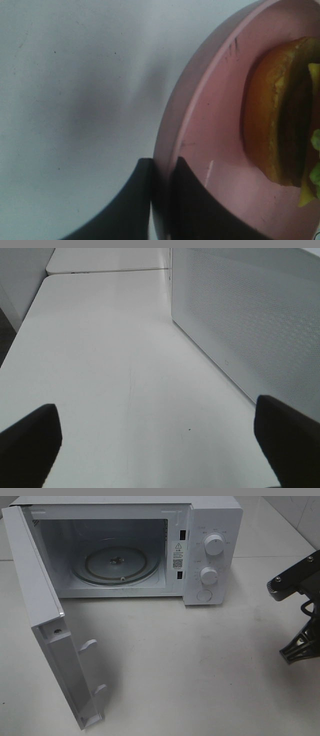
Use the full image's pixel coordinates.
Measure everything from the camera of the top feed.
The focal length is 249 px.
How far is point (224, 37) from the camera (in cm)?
10.3
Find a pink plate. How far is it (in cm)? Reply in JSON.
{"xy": [200, 125], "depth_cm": 14.5}
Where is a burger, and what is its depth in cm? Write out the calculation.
Location: (280, 115)
Edge pixels: (281, 44), (281, 184)
Apparent span = 184 - 44 = 140 px
True span ≈ 8.7 cm
Distance = focal length × true span / apparent span = 249 × 8.7 / 140 = 15.5 cm
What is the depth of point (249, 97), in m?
0.160
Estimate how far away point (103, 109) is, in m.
0.244
